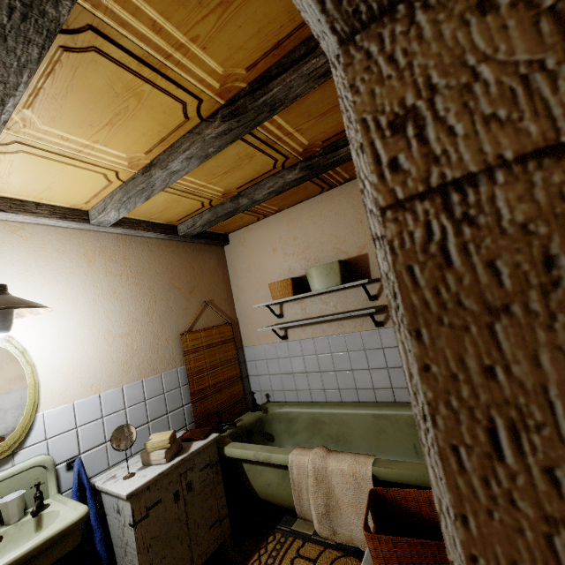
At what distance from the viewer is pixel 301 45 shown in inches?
48.3

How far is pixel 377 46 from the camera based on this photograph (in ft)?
1.11

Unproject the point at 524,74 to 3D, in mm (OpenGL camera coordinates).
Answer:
(228, 196, -266)

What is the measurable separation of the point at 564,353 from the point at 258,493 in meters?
2.82

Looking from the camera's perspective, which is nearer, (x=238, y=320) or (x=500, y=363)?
(x=500, y=363)

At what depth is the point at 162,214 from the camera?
2686 millimetres

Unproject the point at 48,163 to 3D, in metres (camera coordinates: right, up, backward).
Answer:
(-1.38, 0.70, -1.66)

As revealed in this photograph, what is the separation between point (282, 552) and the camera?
217 cm

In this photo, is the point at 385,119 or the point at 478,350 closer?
the point at 478,350

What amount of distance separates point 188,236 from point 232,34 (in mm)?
2181

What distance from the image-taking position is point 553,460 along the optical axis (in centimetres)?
26

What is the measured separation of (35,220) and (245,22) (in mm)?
1981

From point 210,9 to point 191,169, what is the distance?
90 centimetres

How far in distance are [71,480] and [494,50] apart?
2835 millimetres

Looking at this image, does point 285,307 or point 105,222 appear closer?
point 105,222

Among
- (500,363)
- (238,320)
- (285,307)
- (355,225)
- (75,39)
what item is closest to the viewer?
(500,363)

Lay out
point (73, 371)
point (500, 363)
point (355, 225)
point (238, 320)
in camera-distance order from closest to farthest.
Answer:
1. point (500, 363)
2. point (73, 371)
3. point (355, 225)
4. point (238, 320)

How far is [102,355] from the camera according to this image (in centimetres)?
227

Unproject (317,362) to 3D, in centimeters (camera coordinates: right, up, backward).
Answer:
(37, -86, -303)

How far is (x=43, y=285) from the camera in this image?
2053mm

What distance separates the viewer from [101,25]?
1005 mm

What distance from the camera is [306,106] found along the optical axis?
1621 millimetres

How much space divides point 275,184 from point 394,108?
210 centimetres
